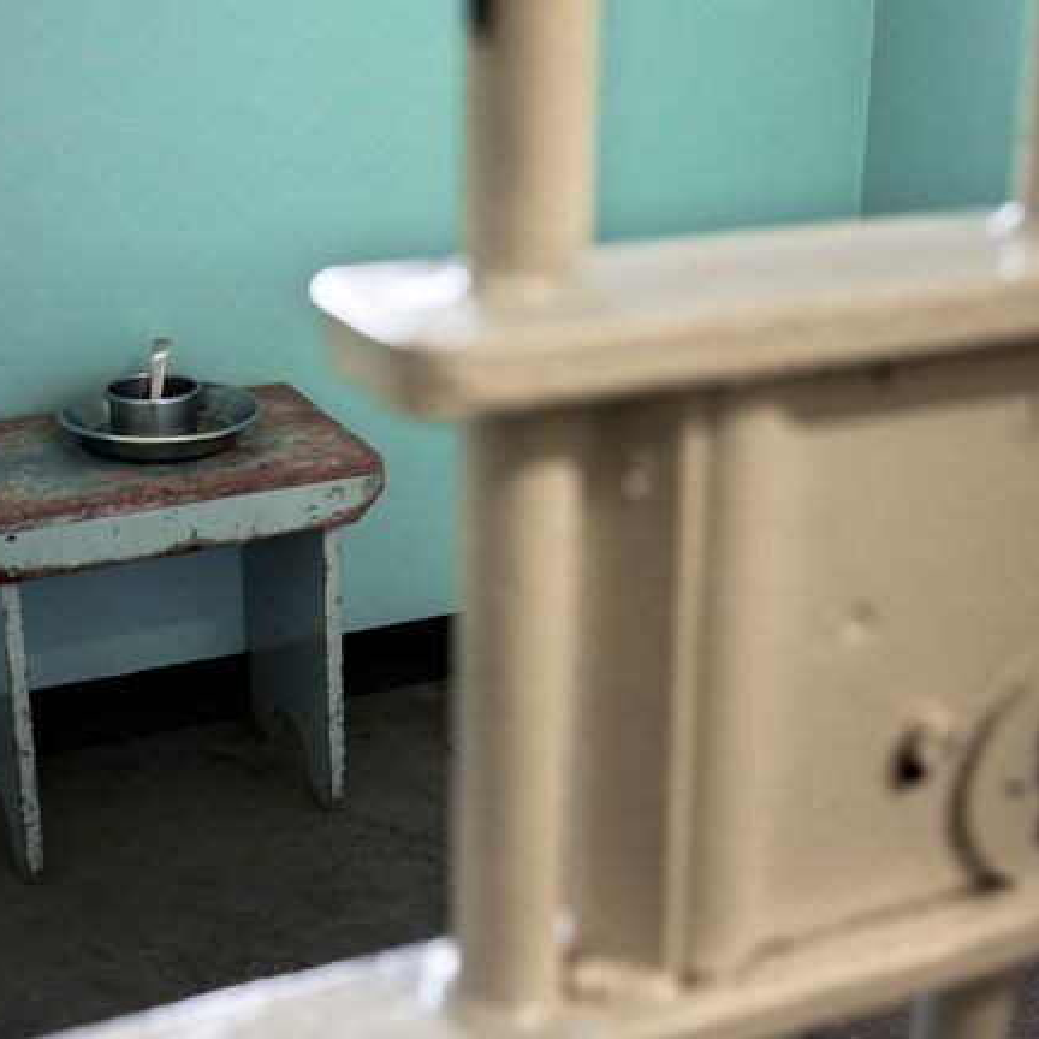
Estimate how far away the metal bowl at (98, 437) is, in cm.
258.0
